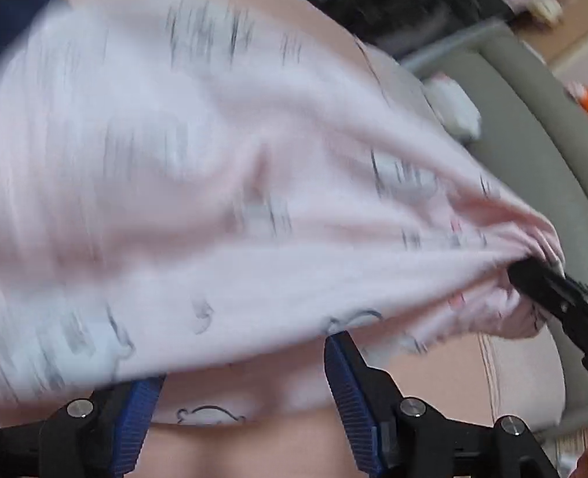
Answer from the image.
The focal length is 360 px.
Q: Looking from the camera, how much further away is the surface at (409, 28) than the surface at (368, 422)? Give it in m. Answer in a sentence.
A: How much farther the surface at (409, 28) is than the surface at (368, 422) from the camera: 1.89 m.
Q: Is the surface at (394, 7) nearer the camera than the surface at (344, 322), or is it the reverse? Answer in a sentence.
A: Comparing the surface at (394, 7) and the surface at (344, 322), the smaller distance from the camera belongs to the surface at (344, 322).
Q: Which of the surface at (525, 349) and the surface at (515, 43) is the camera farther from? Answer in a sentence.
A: Ranking the surface at (525, 349) and the surface at (515, 43) by depth, the farther comes out as the surface at (515, 43).
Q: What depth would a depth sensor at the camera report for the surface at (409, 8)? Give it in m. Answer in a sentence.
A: The range from the camera to the surface at (409, 8) is 1.84 m.
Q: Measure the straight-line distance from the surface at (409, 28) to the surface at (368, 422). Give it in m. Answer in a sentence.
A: As the crow flies, the surface at (409, 28) to the surface at (368, 422) is 2.48 m.
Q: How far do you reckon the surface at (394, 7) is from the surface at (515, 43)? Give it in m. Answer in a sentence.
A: distance from the surface at (394, 7) to the surface at (515, 43) is roughly 0.89 m
